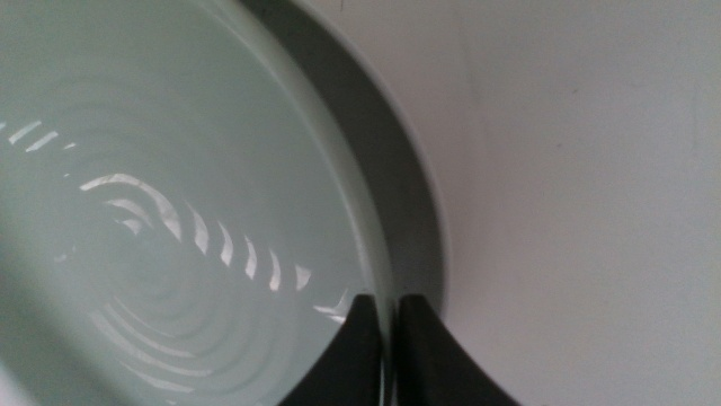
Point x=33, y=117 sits 17 centimeters from the camera.
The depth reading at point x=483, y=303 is 17 centimeters.
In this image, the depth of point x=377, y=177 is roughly 16 centimeters.
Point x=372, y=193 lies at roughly 16 centimeters from the camera.
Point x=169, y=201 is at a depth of 16 centimeters.
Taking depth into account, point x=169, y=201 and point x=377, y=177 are 7 centimeters apart.
